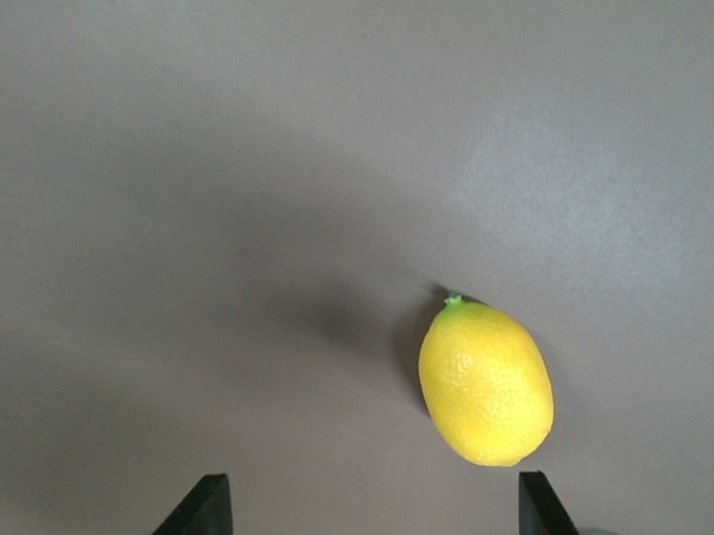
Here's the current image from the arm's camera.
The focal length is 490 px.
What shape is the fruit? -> It is a rounded oval with a small green nub at one end.
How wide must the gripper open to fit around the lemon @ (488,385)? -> 7.3 centimetres
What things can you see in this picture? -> A lemon, two dark gripper tips and a grey surface
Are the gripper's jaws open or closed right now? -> Open
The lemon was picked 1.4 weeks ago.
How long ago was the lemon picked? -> 1.4 weeks ago
